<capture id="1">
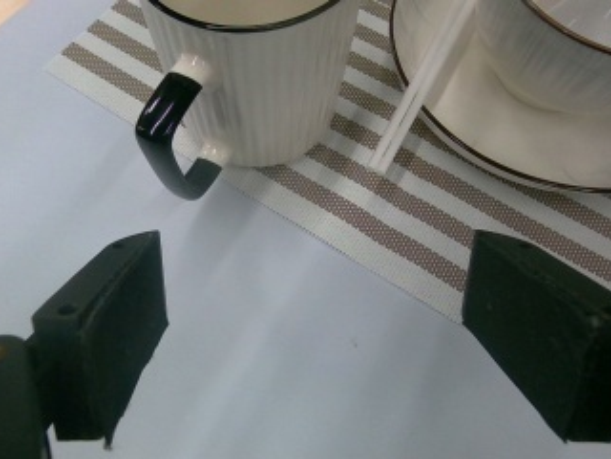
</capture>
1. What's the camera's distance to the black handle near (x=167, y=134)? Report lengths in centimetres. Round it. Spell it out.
fourteen centimetres
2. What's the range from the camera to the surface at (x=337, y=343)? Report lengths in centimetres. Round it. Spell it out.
nineteen centimetres
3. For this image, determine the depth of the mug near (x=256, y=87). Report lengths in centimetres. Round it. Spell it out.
sixteen centimetres
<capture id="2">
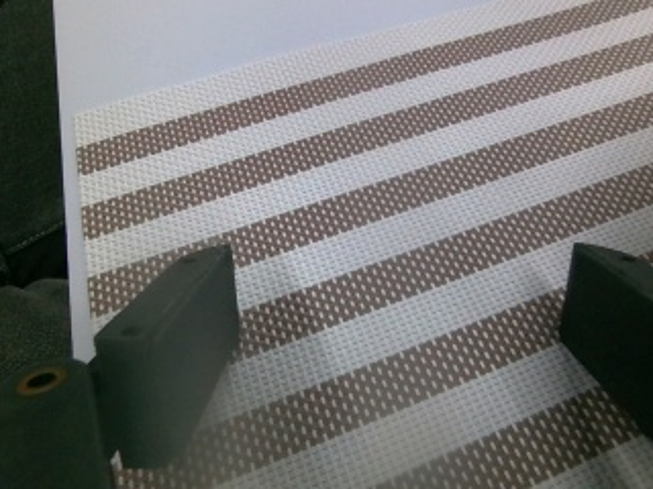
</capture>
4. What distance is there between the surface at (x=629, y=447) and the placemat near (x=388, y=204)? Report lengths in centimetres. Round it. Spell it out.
eight centimetres
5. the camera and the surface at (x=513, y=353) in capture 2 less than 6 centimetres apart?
no
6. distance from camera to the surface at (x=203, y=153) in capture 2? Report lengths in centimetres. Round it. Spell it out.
thirteen centimetres
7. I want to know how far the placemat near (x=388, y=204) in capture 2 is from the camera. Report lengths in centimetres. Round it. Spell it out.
twelve centimetres
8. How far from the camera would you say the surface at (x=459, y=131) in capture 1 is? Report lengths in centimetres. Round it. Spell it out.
twenty-three centimetres
